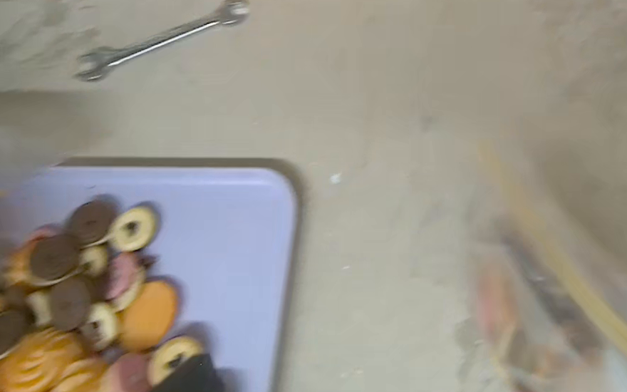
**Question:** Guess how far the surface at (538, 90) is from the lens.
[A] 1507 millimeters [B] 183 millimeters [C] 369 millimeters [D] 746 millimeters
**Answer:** C

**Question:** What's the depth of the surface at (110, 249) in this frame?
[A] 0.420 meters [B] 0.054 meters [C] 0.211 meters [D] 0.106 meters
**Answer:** A

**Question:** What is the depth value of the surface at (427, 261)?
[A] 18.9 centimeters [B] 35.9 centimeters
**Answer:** B

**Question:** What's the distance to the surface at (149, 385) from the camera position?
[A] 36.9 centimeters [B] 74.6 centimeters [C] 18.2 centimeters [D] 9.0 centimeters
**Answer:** A

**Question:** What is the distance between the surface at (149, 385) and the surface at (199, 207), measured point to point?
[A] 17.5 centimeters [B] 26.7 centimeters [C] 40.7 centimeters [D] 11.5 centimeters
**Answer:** D

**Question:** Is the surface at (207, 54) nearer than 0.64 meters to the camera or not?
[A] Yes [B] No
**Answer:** A

